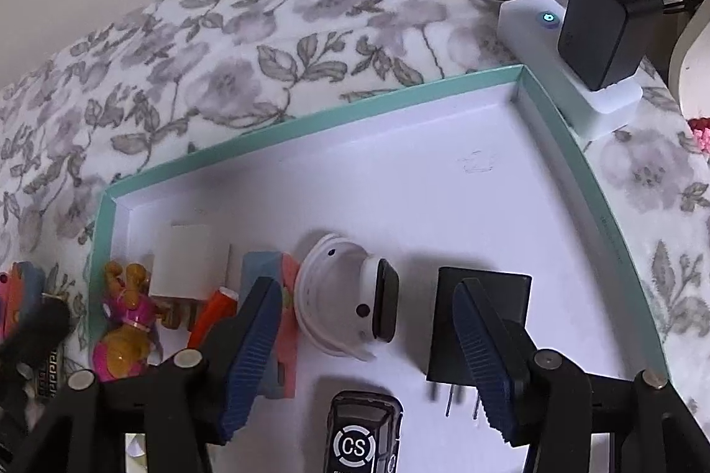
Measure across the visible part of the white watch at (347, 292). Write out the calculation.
Actual span ~ 5.3 cm
Edge pixels: (336, 356), (356, 243)
Apparent span = sqrt((356 - 336)**2 + (356 - 243)**2) = 115 px
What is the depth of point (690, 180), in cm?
18.3
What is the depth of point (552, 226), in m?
0.189
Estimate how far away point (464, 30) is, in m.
0.270
